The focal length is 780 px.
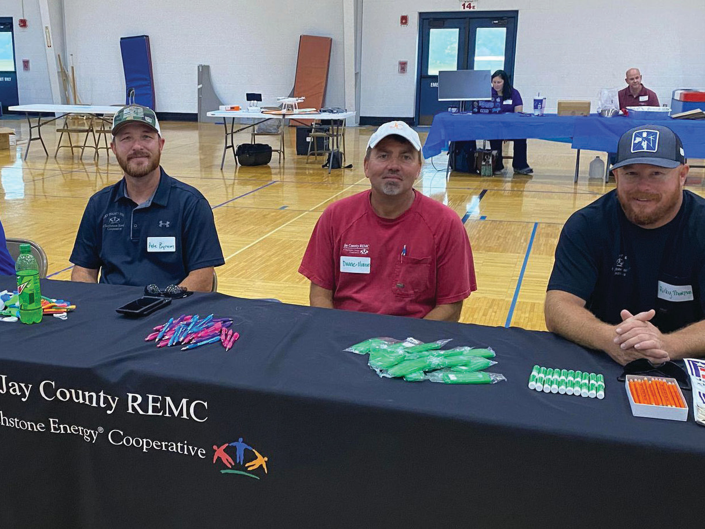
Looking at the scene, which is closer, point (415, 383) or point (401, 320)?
point (415, 383)

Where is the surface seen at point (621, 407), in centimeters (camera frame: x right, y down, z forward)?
(52, 28, 158)

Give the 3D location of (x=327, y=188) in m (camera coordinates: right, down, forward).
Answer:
(-0.29, -0.87, 8.86)

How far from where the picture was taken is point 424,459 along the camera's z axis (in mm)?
1550

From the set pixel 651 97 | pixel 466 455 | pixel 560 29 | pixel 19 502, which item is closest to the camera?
pixel 466 455

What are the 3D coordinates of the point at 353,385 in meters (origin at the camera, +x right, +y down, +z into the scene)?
(0.00, 0.25, 1.63)

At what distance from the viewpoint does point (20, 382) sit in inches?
68.7

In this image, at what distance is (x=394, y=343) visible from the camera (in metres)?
1.88

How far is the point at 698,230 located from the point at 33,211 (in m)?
6.21

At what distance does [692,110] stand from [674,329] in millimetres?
7560

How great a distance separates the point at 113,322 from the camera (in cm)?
201

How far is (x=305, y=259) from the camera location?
2.75 metres

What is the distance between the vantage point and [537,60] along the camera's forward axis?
15521 mm

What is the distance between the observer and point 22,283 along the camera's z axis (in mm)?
1992

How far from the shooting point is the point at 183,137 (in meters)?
14.4

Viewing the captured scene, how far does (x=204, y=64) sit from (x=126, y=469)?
16.4 metres

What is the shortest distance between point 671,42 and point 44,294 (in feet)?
48.3

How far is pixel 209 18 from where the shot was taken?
16863 mm

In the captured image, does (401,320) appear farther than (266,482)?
Yes

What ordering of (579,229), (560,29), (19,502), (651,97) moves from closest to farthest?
(19,502) → (579,229) → (651,97) → (560,29)

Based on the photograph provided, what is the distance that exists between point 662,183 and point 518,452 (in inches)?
38.3

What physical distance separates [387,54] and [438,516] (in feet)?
50.1

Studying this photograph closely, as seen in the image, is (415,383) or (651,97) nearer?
(415,383)
